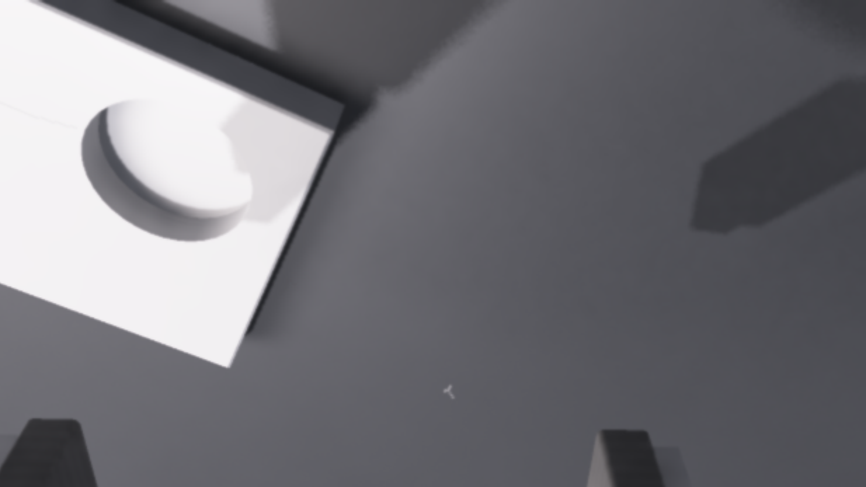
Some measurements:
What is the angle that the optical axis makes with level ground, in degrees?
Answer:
about 50 deg
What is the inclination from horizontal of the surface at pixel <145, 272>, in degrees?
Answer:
about 0 deg
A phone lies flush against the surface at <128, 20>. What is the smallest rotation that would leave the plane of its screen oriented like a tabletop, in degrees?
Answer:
about 90 deg
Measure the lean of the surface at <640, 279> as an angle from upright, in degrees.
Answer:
about 90 deg
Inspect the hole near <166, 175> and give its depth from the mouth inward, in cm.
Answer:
about 0.7 cm
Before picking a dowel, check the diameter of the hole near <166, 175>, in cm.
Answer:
about 2.8 cm
